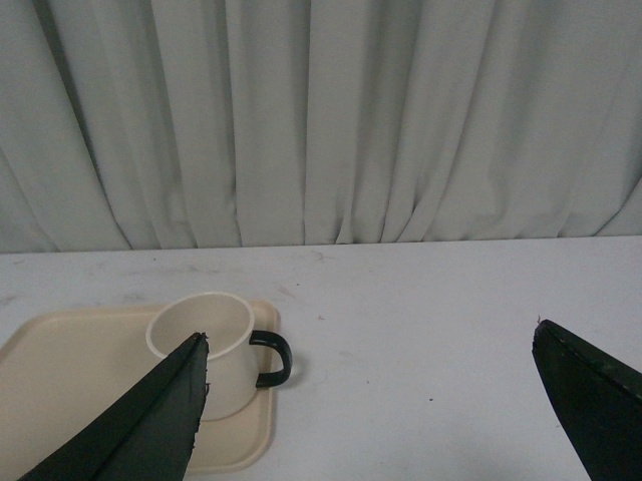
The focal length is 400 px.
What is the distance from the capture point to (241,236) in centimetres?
63.7

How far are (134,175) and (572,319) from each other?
616mm

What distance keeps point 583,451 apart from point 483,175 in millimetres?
549

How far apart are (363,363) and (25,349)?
392 millimetres

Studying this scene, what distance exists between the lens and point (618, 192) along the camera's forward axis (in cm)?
61.1

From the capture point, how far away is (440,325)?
0.493 meters

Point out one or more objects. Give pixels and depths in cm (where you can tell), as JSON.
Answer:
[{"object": "mug", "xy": [231, 376], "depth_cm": 34.6}, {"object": "black handle", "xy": [274, 359]}]

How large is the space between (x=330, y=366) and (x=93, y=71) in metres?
0.457

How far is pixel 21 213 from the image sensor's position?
0.593 metres

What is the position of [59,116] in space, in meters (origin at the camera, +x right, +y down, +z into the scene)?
(-0.335, -0.165, 0.506)

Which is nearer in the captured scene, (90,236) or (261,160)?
(261,160)

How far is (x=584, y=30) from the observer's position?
0.467 meters

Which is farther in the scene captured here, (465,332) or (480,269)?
(480,269)

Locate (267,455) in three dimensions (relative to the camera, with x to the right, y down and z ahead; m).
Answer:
(-0.048, 0.185, 0.349)

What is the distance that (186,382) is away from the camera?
8.5 cm

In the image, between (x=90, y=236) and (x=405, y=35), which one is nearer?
(x=405, y=35)

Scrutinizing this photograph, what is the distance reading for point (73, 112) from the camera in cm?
51.4

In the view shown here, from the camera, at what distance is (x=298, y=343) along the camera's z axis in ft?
1.536
